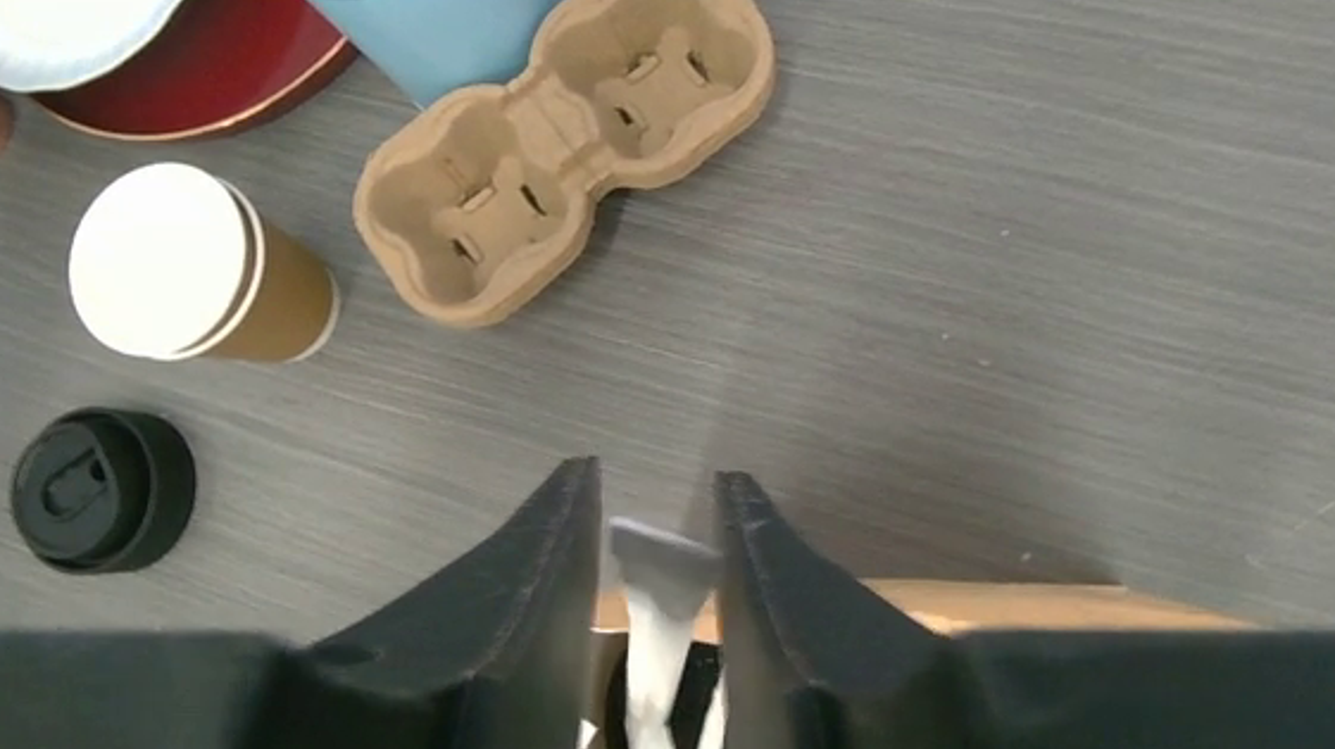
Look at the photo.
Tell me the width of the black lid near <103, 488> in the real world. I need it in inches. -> 3.5 in.
